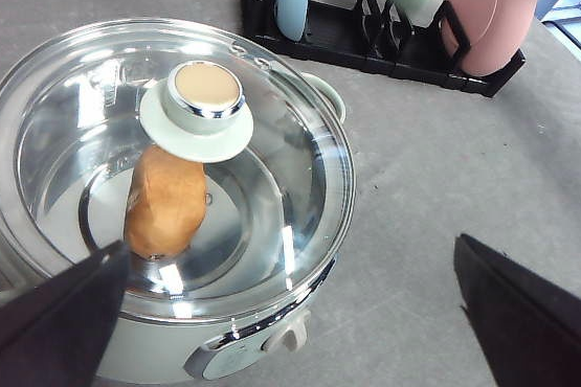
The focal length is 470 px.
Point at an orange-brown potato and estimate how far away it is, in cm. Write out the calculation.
Position in the image: (168, 188)
Endpoints: (129, 197), (204, 212)
Apparent size = √((204 − 129)² + (212 − 197)²) = 76 px
True size ≈ 5.6 cm
Depth = focal length × true size / apparent size = 470 × 5.6 / 76 = 34.6 cm
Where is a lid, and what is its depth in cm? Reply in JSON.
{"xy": [63, 138], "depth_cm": 35.8}
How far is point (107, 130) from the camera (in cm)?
39.6
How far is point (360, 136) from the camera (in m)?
0.596
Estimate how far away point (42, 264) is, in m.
0.249
